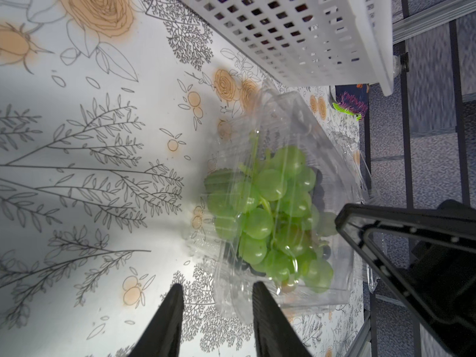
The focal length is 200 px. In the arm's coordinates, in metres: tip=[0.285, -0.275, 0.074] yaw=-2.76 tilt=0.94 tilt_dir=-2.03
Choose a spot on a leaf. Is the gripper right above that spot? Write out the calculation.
Leaf: pixel (120, 67)
Spot straight below the gripper: (157, 264)
Error right in the picture ≈ -0.029 m
Error up in the picture ≈ 0.116 m
Picture right, in the arm's axes = (cos(yaw), sin(yaw)) = (cos(-2.76), sin(-2.76)) = (-0.928, -0.372)
Picture up, in the arm's axes = (-sin(yaw), cos(yaw)) = (0.372, -0.928)
Move = error right × picture right + error up × picture up = -0.029 × (-0.928, -0.372) + 0.116 × (0.372, -0.928) = (0.070, -0.097) m
Goal = tip + move = (0.285, -0.275) + (0.070, -0.097) = (0.355, -0.372) m
Length of the move = √(0.070² + (-0.097)²) = 0.120 m
Lined up (within 0.02 m)? 0.120 ≥ 0.02, so no
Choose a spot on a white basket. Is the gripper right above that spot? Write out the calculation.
White basket: pixel (318, 42)
Spot straight below the gripper: (157, 264)
Error right in the picture ≈ 0.088 m
Error up in the picture ≈ 0.151 m
Picture right, in the arm's axes = (cos(yaw), sin(yaw)) = (cos(-2.76), sin(-2.76)) = (-0.928, -0.372)
Picture up, in the arm's axes = (-sin(yaw), cos(yaw)) = (0.372, -0.928)
Move = error right × picture right + error up × picture up = 0.088 × (-0.928, -0.372) + 0.151 × (0.372, -0.928) = (-0.025, -0.173) m
Goal = tip + move = (0.285, -0.275) + (-0.025, -0.173) = (0.260, -0.448) m
Length of the move = √((-0.025)² + (-0.173)²) = 0.175 m
Lined up (within 0.02 m)? 0.175 ≥ 0.02, so no
